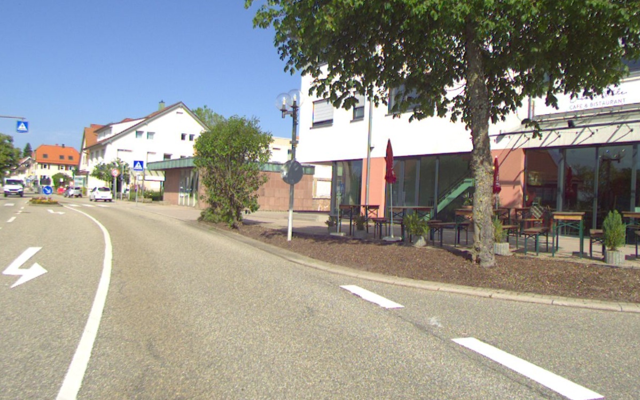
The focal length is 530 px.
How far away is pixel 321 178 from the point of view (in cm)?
6300

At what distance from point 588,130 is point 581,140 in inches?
11.8

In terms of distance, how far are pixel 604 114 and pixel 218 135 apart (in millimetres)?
11229

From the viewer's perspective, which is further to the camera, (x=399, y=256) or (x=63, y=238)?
(x=63, y=238)

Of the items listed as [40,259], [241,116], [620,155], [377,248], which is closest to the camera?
[40,259]

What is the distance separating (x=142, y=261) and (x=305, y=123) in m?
17.4

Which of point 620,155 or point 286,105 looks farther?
point 620,155

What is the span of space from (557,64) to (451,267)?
17.5 feet

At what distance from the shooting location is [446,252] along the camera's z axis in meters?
9.97

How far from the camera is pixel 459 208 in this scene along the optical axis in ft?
36.4

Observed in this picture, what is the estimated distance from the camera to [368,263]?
9.75 meters

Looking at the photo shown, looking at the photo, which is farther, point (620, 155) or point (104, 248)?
point (620, 155)

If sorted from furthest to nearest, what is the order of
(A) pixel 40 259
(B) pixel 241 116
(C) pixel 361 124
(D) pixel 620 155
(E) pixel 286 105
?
(C) pixel 361 124
(D) pixel 620 155
(B) pixel 241 116
(E) pixel 286 105
(A) pixel 40 259

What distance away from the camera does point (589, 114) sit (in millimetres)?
14335

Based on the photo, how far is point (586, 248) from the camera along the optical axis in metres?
11.0

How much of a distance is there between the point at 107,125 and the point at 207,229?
54973mm

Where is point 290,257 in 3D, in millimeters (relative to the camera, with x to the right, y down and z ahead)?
(-620, 1129, 10941)

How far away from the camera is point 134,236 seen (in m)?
14.6

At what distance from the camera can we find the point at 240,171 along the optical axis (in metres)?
17.6

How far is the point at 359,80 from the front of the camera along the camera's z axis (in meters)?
11.0

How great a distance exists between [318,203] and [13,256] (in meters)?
31.1

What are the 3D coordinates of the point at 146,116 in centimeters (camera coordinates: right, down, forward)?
(-2288, -1052, 6870)

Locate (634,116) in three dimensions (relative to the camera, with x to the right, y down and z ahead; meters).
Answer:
(7.75, -1.99, 13.41)
